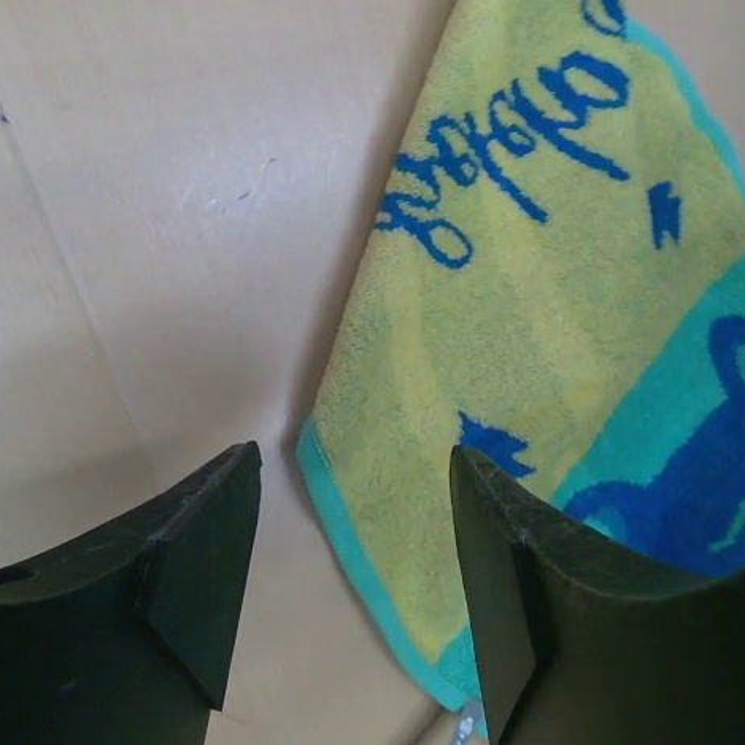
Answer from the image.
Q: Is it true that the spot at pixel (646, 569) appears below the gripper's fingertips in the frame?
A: yes
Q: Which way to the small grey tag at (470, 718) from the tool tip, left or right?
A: right
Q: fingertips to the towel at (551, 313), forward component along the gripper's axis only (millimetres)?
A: 82 millimetres
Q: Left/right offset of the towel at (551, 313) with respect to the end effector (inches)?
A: right: 2.7 inches
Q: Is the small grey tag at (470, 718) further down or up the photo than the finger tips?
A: down
